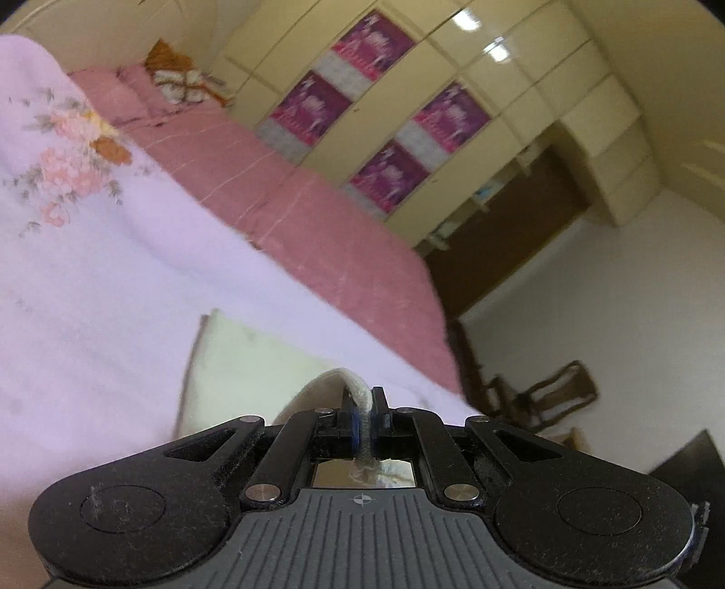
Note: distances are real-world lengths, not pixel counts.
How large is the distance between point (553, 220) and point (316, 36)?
8.947ft

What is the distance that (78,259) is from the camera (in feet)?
0.593

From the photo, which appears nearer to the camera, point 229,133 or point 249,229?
point 249,229

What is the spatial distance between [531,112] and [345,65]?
4.487 feet

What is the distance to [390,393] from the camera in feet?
1.279

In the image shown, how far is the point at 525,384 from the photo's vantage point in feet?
8.651

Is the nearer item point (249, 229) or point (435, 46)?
point (249, 229)

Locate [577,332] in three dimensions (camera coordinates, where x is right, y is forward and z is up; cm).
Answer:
(180.1, 245.2, -15.7)

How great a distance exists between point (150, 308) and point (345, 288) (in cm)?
87.9

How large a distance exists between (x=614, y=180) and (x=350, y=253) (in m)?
2.598

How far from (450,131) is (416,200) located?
0.586 m

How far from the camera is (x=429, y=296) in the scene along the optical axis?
1741 millimetres

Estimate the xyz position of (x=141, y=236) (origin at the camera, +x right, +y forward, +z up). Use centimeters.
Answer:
(-19.3, 24.2, 6.7)

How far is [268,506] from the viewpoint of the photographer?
0.058 m

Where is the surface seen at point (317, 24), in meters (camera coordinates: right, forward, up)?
(-0.301, 1.590, 1.888)

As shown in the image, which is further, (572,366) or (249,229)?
(572,366)

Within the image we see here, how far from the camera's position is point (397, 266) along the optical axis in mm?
1666

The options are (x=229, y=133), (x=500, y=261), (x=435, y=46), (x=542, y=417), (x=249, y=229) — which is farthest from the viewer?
(x=500, y=261)

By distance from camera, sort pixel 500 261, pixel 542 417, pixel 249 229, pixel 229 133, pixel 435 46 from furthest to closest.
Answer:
pixel 500 261 > pixel 542 417 > pixel 435 46 > pixel 229 133 > pixel 249 229

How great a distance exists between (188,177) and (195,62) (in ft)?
3.992

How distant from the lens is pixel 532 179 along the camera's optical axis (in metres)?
2.691

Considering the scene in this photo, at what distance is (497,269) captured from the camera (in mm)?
3307

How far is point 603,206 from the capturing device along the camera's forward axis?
2473mm
